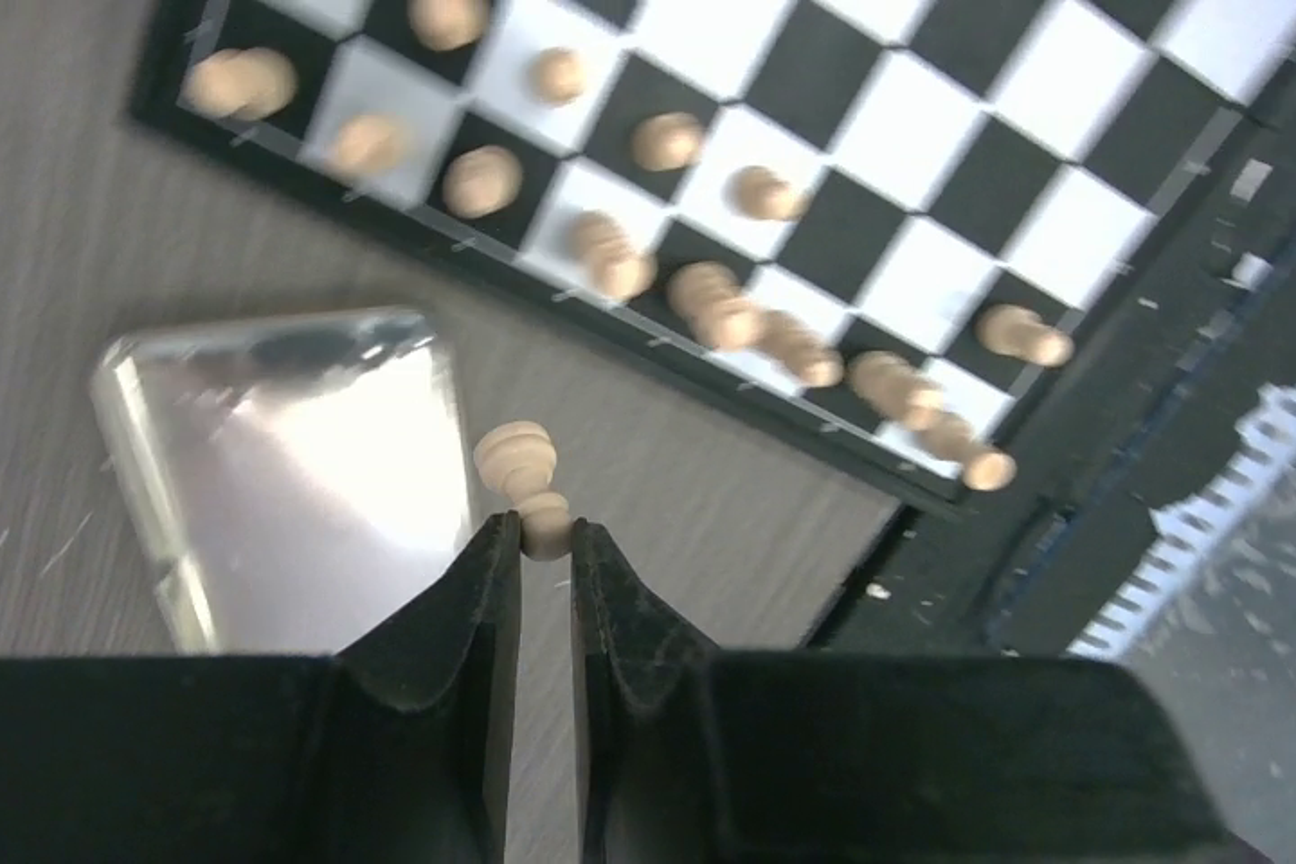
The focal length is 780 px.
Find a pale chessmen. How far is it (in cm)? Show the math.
Location: (1017, 337)
Edges: (980, 322), (1072, 348)
Span in pixels = sqrt((1072 - 980)^2 + (348 - 322)^2) = 96 px
True span: about 2.9 cm
Depth = focal length * true span / span in pixels = 780 * 2.9 / 96 = 23.6 cm
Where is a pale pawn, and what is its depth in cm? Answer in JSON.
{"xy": [890, 386], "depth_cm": 24.6}
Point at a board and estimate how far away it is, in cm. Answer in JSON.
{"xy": [990, 134], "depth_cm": 23.9}
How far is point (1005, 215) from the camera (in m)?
0.249
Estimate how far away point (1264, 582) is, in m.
0.334
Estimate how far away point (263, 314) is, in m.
0.271
